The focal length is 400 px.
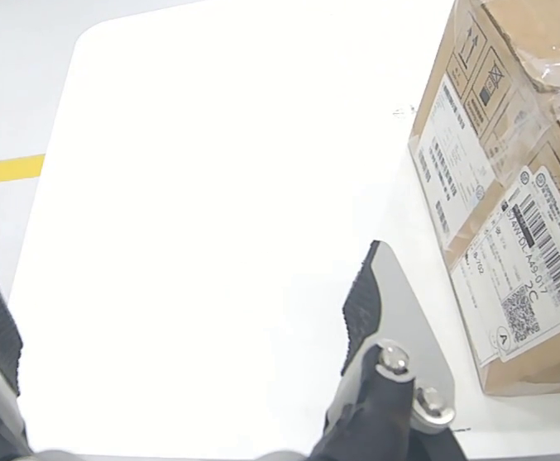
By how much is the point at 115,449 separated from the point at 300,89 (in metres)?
0.417

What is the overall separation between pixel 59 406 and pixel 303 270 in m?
0.240

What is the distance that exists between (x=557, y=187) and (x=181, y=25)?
0.513 meters

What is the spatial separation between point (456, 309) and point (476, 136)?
0.132 meters

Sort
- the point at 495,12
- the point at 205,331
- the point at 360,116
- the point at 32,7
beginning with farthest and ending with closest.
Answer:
the point at 32,7, the point at 360,116, the point at 205,331, the point at 495,12

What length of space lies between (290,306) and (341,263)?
2.33 inches

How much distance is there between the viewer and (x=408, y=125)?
44.7 centimetres

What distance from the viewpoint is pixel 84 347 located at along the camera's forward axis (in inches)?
12.57

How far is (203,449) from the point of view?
0.290 meters

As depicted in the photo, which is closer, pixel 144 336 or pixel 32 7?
pixel 144 336

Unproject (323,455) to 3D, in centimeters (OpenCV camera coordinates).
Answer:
(0.8, 4.0, 7.4)

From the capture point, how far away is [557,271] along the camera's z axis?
0.783 feet

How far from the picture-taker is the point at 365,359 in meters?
0.094

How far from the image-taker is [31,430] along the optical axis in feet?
0.932

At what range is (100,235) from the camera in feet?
1.235

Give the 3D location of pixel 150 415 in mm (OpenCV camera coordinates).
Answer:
(-99, 147, 295)

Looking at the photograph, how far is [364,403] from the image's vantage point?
0.084 meters

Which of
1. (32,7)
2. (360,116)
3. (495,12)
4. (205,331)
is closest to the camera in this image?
(495,12)

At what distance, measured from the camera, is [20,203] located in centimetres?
114.3

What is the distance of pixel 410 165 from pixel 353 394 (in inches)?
14.27

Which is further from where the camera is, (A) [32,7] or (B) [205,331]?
(A) [32,7]

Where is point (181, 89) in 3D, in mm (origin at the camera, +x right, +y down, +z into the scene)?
(-122, -181, 490)

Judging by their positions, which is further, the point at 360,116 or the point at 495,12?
the point at 360,116
